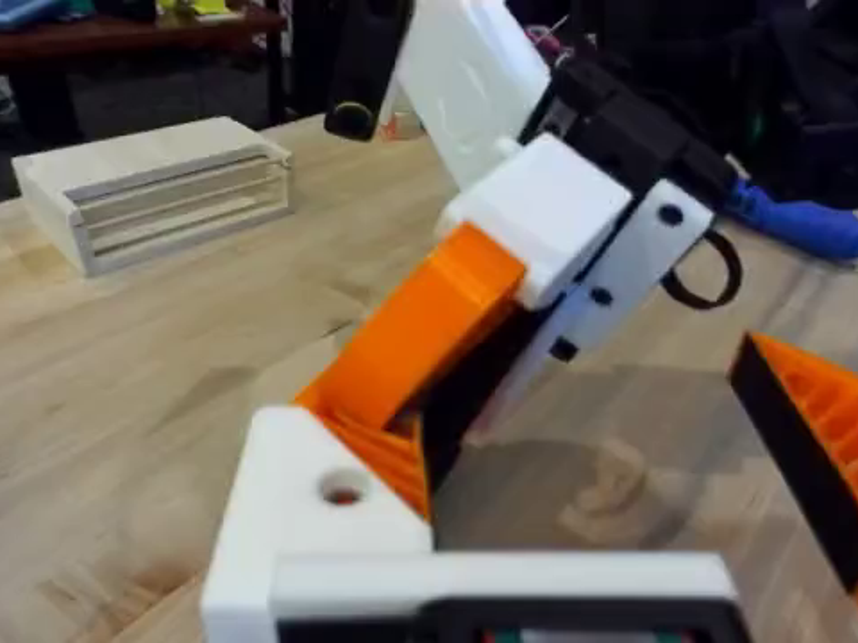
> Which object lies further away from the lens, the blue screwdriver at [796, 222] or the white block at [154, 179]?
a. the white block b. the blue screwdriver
b. the blue screwdriver
